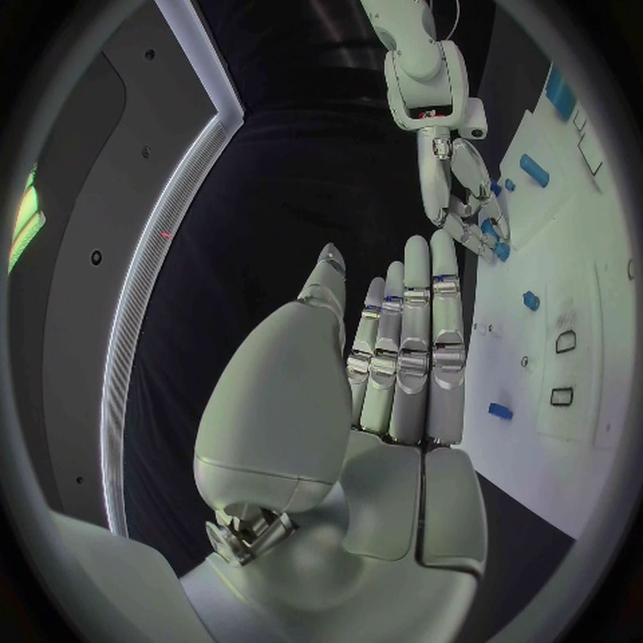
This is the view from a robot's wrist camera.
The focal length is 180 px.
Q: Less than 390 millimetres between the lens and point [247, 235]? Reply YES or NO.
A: NO
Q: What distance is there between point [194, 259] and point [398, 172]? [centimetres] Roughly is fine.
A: 108 centimetres
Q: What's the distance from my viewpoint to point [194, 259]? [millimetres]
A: The depth is 824 millimetres.
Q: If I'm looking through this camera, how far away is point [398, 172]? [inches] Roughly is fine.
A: It's about 26 inches away.
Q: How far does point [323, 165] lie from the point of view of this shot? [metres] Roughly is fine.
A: Its depth is about 0.75 metres.
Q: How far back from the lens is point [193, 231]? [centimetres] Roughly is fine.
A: 89 centimetres or so.
